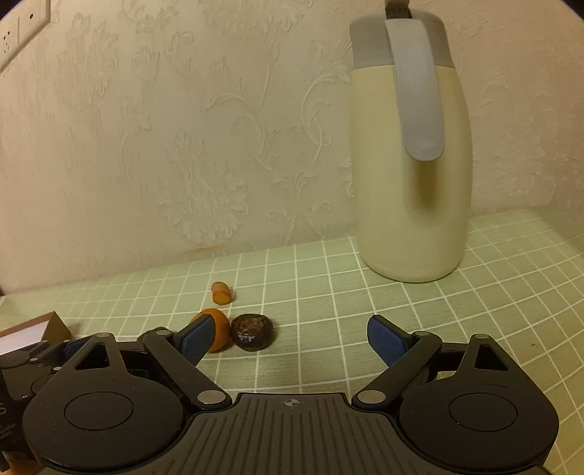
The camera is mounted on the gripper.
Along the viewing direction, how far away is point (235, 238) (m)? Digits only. 0.387
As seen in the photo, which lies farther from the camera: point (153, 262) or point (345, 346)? point (153, 262)
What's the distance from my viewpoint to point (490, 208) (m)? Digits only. 0.352
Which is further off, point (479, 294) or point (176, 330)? point (176, 330)
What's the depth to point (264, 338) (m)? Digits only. 0.229
